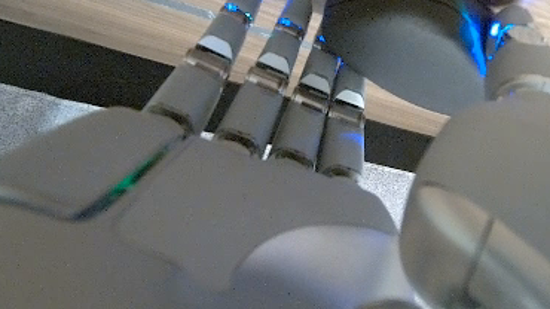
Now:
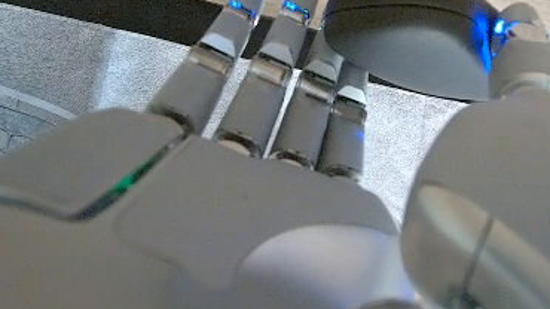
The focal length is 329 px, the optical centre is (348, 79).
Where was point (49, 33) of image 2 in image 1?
out of view
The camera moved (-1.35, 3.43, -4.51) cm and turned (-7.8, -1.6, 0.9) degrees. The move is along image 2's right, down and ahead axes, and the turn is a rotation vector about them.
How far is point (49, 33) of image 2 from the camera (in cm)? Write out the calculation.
Same point in image 1: out of view, so can't triangulate
Depth by eye: about 42.2 cm
